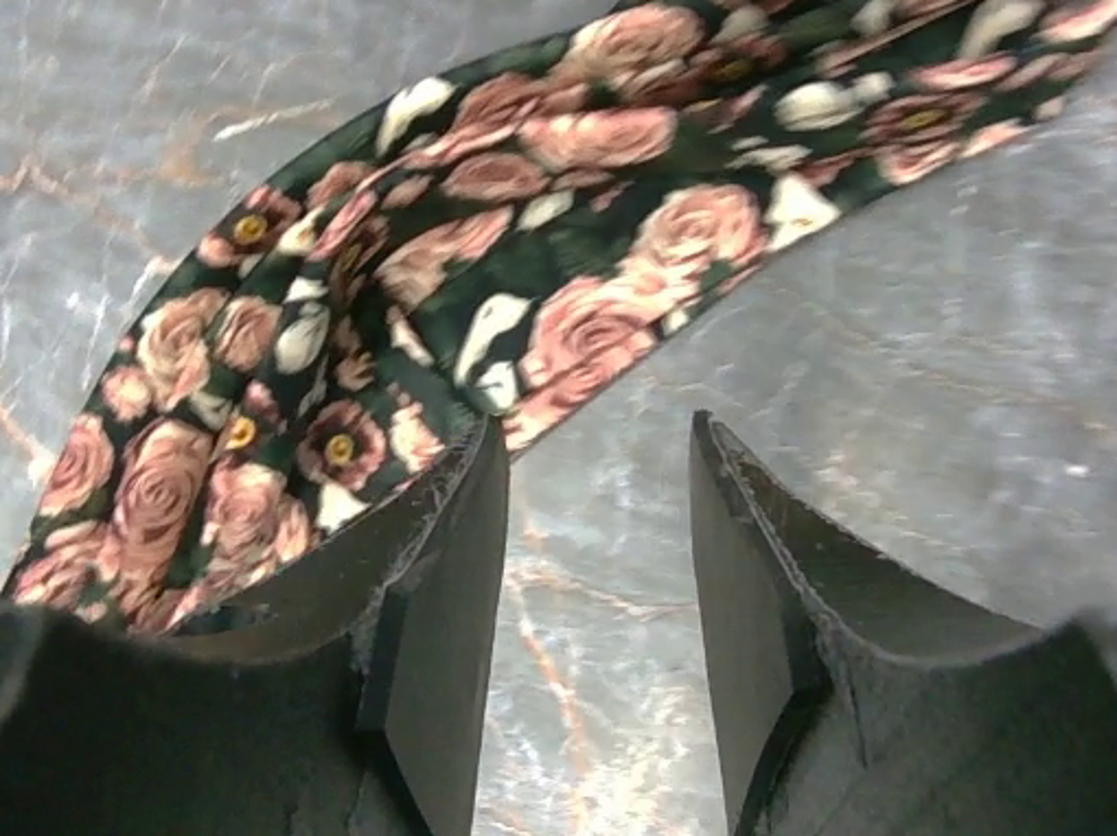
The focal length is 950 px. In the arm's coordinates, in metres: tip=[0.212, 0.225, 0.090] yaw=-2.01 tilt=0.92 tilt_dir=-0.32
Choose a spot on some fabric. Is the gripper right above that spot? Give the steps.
Fabric: pixel (465, 261)
Spot straight below the gripper: (652, 411)
Gap right in the image ≈ -0.045 m
Gap up in the image ≈ 0.036 m
Image right, in the arm's axes = (cos(yaw), sin(yaw)) = (cos(-2.01), sin(-2.01)) = (-0.425, -0.905)
Image up, in the arm's axes = (-sin(yaw), cos(yaw)) = (0.905, -0.425)
Move = gap right × image right + gap up × image up = -0.045 × (-0.425, -0.905) + 0.036 × (0.905, -0.425) = (0.052, 0.025) m
Target = tip + move = (0.212, 0.225) + (0.052, 0.025) = (0.264, 0.250) m
Distance to move = √(0.052² + 0.025²) = 0.058 m
Lined up (within 0.02 m)? 0.058 ≥ 0.02, so no
